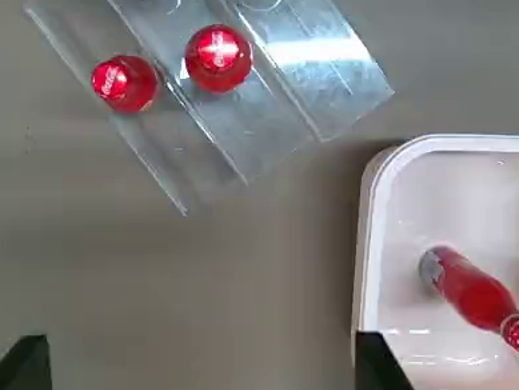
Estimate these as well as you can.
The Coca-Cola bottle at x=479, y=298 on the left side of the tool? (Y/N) N
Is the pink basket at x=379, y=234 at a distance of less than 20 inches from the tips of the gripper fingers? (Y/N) Y
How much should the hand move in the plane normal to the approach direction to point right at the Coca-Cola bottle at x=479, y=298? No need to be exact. right: 24 centimeters, down: 12 centimeters
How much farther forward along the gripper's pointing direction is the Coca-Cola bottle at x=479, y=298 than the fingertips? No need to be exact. 33 centimeters
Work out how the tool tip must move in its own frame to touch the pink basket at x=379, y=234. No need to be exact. right: 14 centimeters, down: 5 centimeters, forward: 30 centimeters
